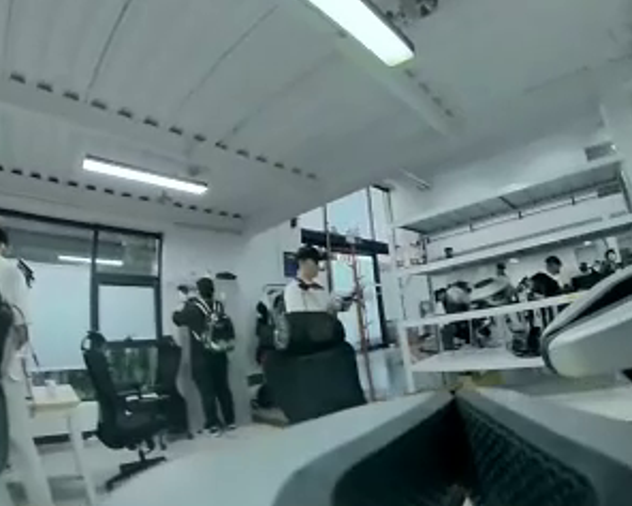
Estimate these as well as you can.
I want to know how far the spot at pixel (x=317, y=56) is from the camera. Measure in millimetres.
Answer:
Roughly 2235 millimetres from the viewpoint.
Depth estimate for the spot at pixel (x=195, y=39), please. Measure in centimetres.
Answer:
I'd estimate 208.5 centimetres.
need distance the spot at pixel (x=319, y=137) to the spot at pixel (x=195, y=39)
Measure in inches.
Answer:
The distance is about 60.0 inches.
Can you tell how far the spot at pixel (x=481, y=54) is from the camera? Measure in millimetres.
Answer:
The depth is 2000 millimetres.
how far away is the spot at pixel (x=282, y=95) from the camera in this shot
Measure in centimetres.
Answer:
Roughly 266.4 centimetres from the viewpoint.
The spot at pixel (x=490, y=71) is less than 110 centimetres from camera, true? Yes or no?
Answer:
No.
